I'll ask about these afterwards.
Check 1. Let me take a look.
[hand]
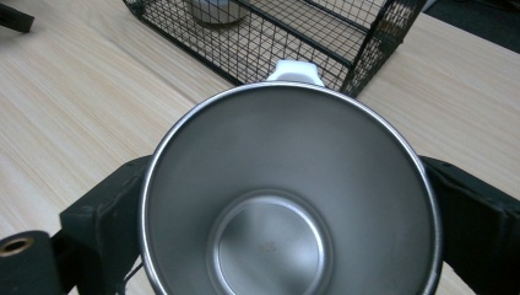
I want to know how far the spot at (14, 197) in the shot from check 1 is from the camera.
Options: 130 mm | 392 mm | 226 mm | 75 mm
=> 226 mm
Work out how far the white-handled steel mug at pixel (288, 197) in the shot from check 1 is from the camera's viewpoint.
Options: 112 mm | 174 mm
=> 112 mm
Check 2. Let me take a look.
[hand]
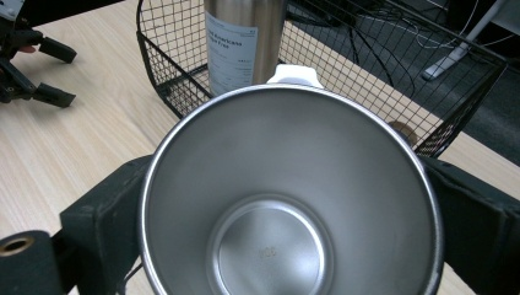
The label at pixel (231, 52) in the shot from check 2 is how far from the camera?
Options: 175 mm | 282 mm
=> 282 mm
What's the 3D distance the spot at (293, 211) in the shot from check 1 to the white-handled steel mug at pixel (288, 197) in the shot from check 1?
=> 6 mm.
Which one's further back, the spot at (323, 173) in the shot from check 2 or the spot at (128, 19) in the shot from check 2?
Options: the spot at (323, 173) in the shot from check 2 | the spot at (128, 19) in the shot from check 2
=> the spot at (128, 19) in the shot from check 2
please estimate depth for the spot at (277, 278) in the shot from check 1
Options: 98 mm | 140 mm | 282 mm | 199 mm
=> 98 mm
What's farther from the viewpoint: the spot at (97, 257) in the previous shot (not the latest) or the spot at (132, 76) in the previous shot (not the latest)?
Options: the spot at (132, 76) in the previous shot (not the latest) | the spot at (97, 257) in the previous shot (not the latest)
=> the spot at (132, 76) in the previous shot (not the latest)
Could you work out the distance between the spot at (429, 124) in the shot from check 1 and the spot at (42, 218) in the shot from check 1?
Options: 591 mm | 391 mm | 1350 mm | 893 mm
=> 391 mm
